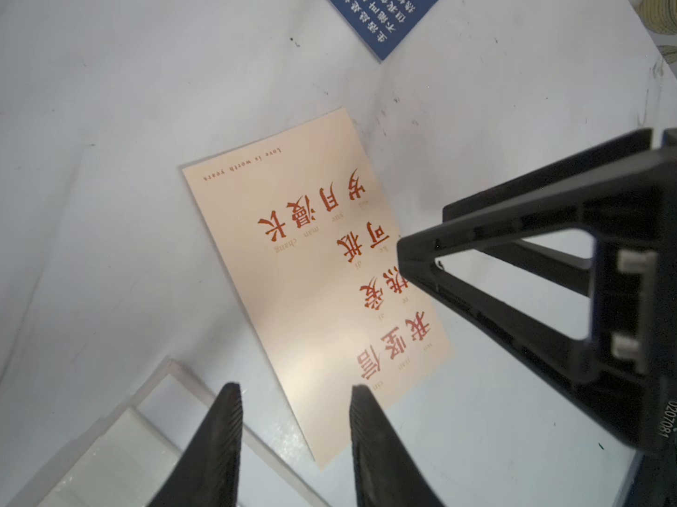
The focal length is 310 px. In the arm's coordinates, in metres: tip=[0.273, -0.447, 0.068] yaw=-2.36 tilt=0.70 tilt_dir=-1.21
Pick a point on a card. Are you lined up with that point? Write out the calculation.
Card: pixel (301, 224)
Spot straight below the gripper: (268, 362)
Gap right in the image ≈ 0.016 m
Gap up in the image ≈ 0.062 m
Image right, in the arm's axes = (cos(yaw), sin(yaw)) = (cos(-2.36), sin(-2.36)) = (-0.710, -0.704)
Image up, in the arm's axes = (-sin(yaw), cos(yaw)) = (0.704, -0.710)
Move = gap right * image right + gap up * image up = 0.016 * (-0.710, -0.704) + 0.062 * (0.704, -0.710) = (0.032, -0.055) m
New position = tip + move = (0.273, -0.447) + (0.032, -0.055) = (0.305, -0.502) m
Distance to move = sqrt(0.032^2 + (-0.055)^2) = 0.064 m
Lined up (within 0.02 m)? 0.064 >= 0.02, so no
